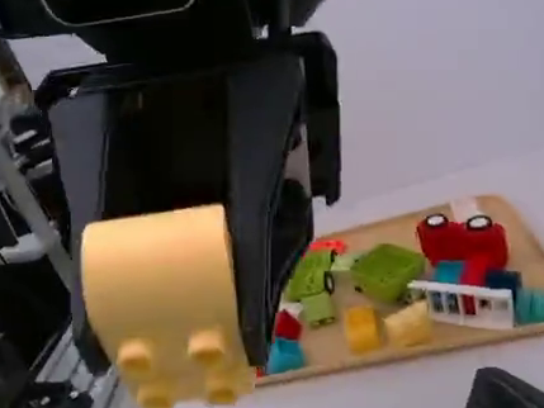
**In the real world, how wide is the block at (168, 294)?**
0.031 meters

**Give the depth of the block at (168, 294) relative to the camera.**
0.105 meters

